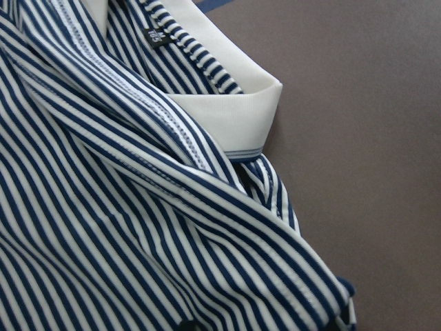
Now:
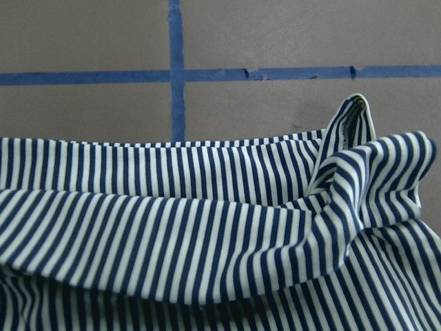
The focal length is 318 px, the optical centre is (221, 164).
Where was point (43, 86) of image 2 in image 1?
out of view
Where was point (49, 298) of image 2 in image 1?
out of view
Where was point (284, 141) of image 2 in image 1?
moved
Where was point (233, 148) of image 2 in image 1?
moved
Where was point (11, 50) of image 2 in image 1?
out of view
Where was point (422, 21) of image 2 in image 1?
out of view
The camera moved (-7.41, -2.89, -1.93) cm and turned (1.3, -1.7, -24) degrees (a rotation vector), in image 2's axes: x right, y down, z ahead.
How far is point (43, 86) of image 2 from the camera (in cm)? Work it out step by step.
Match in image 1: out of view, so can't triangulate
Depth ≈ 21.2 cm
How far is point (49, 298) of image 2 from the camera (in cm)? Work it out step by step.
Match in image 1: out of view, so can't triangulate
Depth ≈ 16.0 cm
